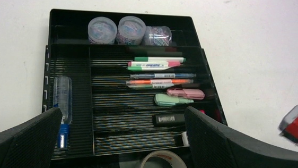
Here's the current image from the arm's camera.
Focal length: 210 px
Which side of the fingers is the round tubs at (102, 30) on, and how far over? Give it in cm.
5.0 left
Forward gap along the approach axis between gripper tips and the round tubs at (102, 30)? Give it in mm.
292
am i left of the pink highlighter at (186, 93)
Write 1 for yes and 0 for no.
1
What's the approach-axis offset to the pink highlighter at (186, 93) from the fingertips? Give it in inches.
7.6
